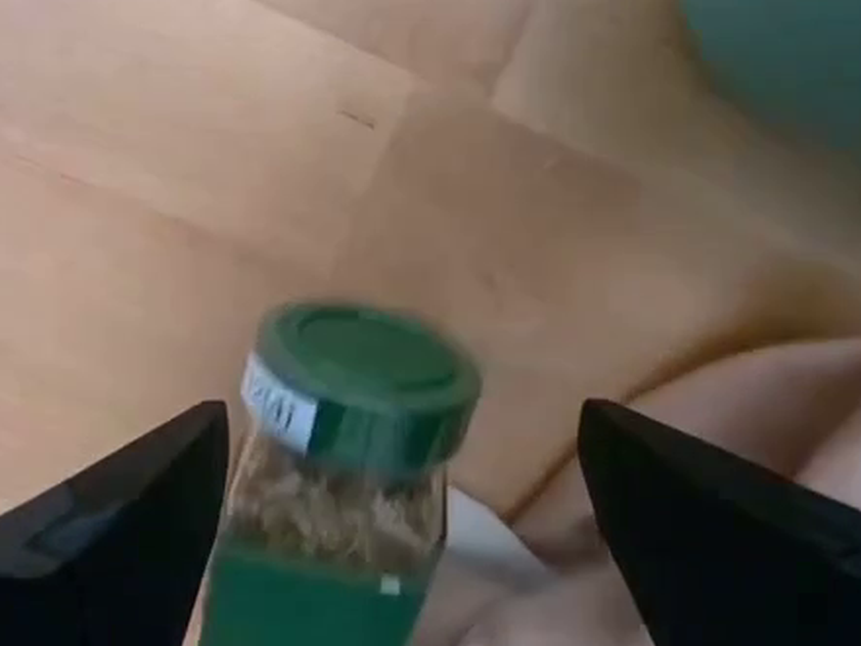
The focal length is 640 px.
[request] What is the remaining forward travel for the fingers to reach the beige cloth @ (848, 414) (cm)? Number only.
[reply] 1.3
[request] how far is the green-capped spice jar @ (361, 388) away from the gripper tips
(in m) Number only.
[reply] 0.012
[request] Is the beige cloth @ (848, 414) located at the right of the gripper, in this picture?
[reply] Yes
